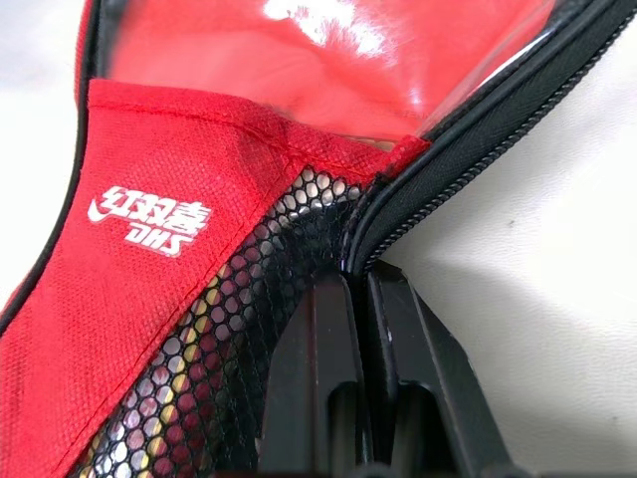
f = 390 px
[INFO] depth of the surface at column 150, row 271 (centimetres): 10
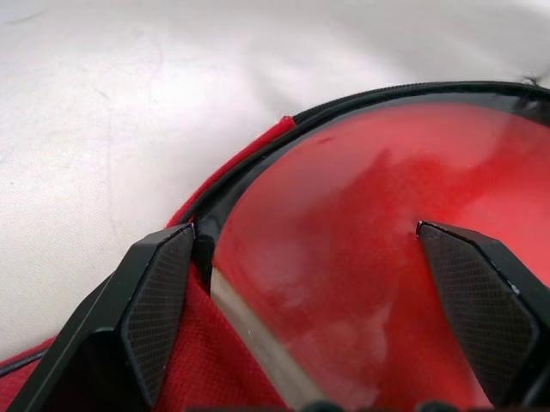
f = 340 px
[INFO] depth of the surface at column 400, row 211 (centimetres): 10
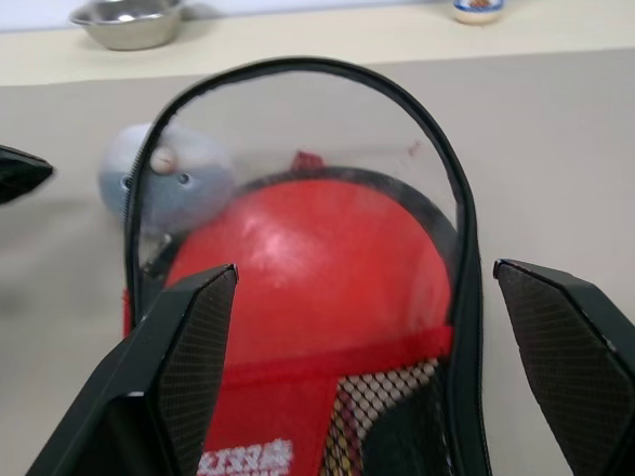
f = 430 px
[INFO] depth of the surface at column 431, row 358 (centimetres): 15
